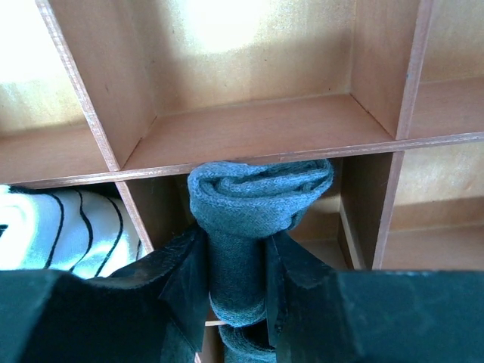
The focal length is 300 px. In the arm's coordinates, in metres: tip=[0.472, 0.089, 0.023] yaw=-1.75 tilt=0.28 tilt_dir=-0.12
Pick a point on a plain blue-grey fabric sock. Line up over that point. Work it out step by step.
Plain blue-grey fabric sock: pixel (243, 203)
Going straight down, the gripper lands at: (237, 217)
Offset right in the image ≈ 0.005 m
Offset up in the image ≈ 0.041 m
Image right, in the arm's axes = (cos(yaw), sin(yaw)) = (cos(-1.75), sin(-1.75)) = (-0.178, -0.984)
Image up, in the arm's axes = (-sin(yaw), cos(yaw)) = (0.984, -0.178)
Move = offset right × image right + offset up × image up = 0.005 × (-0.178, -0.984) + 0.041 × (0.984, -0.178) = (0.039, -0.012) m
New position = tip + move = (0.472, 0.089) + (0.039, -0.012) = (0.511, 0.077) m
Distance to move = √(0.039² + (-0.012)²) = 0.041 m
Lined up already (within 0.02 m)? 0.041 ≥ 0.02, so no
